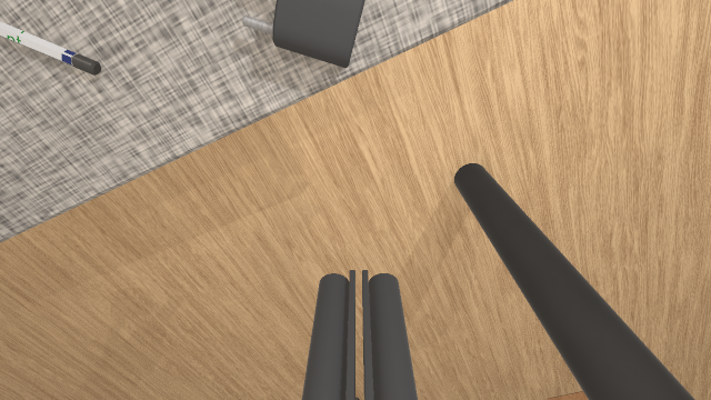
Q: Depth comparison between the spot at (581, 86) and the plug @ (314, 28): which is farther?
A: The spot at (581, 86) is further away.
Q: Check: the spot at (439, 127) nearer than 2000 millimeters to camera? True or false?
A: true
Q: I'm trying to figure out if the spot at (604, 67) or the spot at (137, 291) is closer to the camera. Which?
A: The spot at (604, 67), by the look of it.
